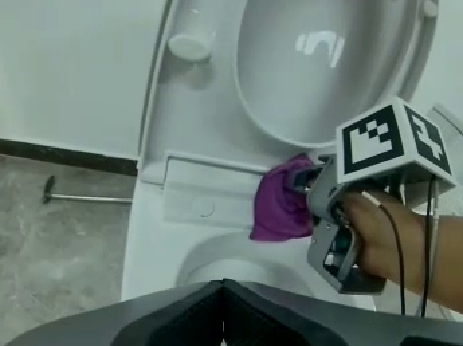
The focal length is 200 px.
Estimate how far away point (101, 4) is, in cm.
40.6
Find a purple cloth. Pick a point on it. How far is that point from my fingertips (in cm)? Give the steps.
Where the fingertips would meet: pixel (230, 272), depth ≈ 11.0 cm
Purple cloth: pixel (282, 216), depth ≈ 28.5 cm
Ahead = object depth - fingertip depth = 28.5 - 11.0 = 17.5 cm
Right of the fingertips ≈ 8.7 cm
Down from the fingertips ≈ 0.1 cm
Distance = √(ahead² + right² + down²) = √(17.5² + 8.7² + 0.1²) = 19.5 cm
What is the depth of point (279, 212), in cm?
28.6
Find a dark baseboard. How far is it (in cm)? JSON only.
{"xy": [79, 158], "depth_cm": 76.2}
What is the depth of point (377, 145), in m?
0.134
